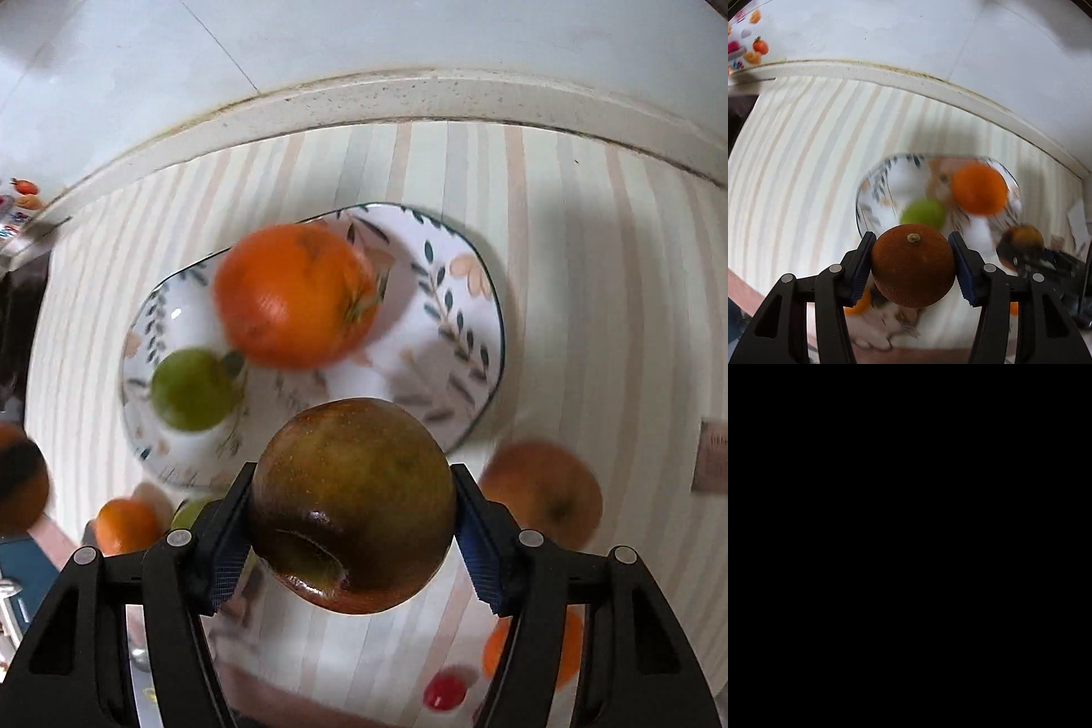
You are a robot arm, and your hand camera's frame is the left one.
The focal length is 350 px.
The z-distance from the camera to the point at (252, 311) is 145 millimeters.
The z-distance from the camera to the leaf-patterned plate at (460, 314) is 181 millimeters.
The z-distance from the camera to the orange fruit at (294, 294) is 142 millimeters.
